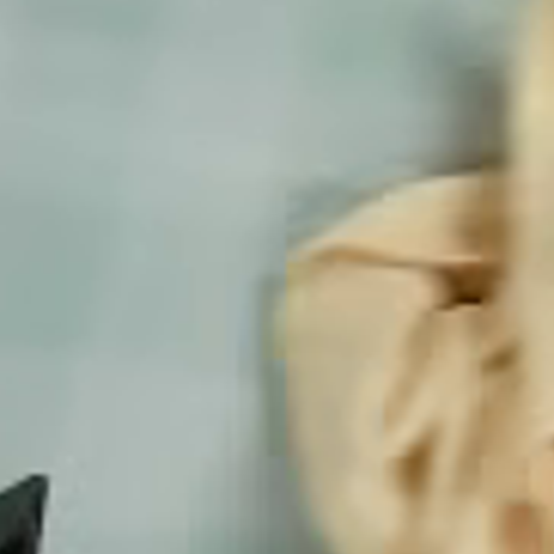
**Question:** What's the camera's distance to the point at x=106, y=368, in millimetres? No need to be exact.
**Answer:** about 371 mm

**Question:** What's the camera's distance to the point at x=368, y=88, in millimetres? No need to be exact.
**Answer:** about 390 mm

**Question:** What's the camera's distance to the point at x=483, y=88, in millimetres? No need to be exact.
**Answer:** about 397 mm

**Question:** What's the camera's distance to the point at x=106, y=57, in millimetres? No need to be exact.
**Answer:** about 375 mm

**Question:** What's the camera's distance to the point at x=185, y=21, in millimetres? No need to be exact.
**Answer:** about 380 mm

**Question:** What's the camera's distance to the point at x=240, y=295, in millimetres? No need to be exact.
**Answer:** about 380 mm

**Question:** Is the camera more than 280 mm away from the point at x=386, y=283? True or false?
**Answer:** true

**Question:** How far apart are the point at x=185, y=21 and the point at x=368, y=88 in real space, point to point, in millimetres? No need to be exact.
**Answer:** about 54 mm

